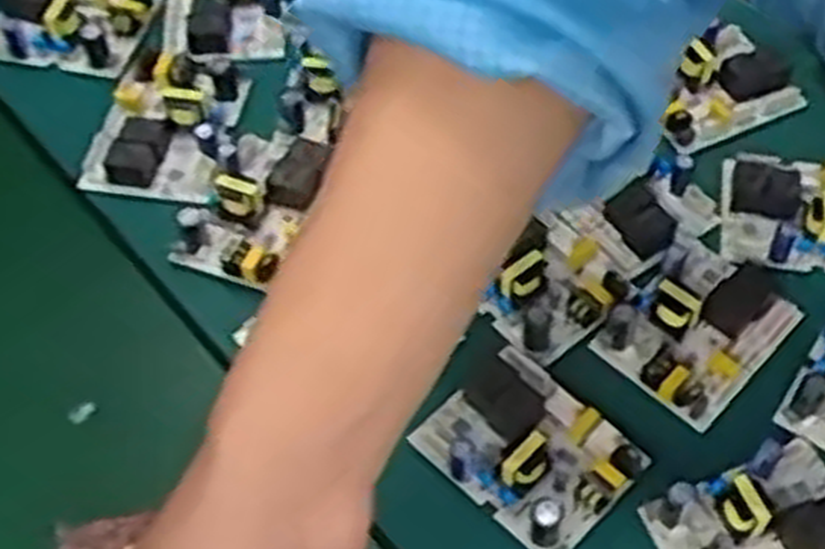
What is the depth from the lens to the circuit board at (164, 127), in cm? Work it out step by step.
Edges: (187, 55), (145, 197)
Physical span across the line of sight ≈ 7.2 cm
Span in pixels = √((187 - 145)² + (197 - 55)²) = 148 px
Focal length ≈ 1110 px
Distance from the camera = focal length × physical span / span in pixels = 1110 × 7.2 / 148 = 54.0 cm
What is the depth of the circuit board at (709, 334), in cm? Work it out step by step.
Edges: (755, 266), (645, 392)
Physical span across the line of sight ≈ 7.3 cm
Span in pixels = √((755 - 645)² + (392 - 266)²) = 167 px
Distance from the camera = focal length × physical span / span in pixels = 1110 × 7.3 / 167 = 48.5 cm
